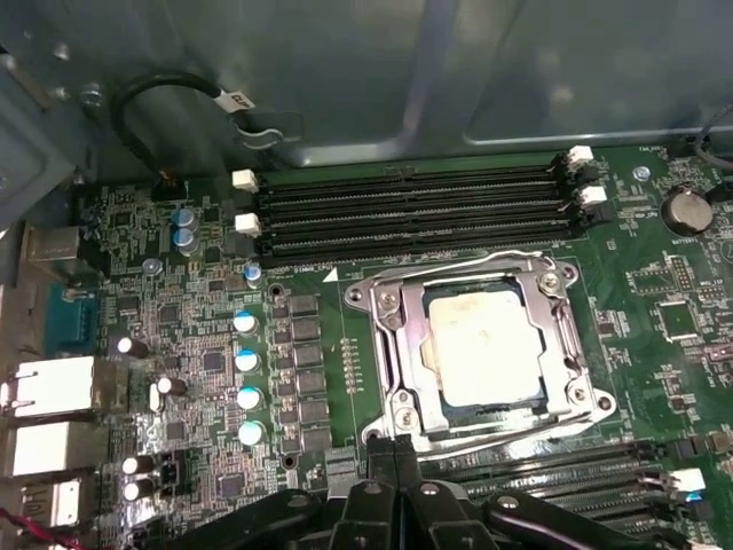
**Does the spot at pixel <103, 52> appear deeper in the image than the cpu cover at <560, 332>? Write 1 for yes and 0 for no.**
0

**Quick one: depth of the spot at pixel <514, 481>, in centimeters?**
About 16.9 cm.

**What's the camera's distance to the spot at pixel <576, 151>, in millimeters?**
Looks like 199 mm.

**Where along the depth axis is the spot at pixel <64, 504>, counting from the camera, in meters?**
Its depth is about 0.144 m.

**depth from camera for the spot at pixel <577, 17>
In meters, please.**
About 0.148 m.

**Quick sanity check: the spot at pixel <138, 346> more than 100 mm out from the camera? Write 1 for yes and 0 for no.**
1

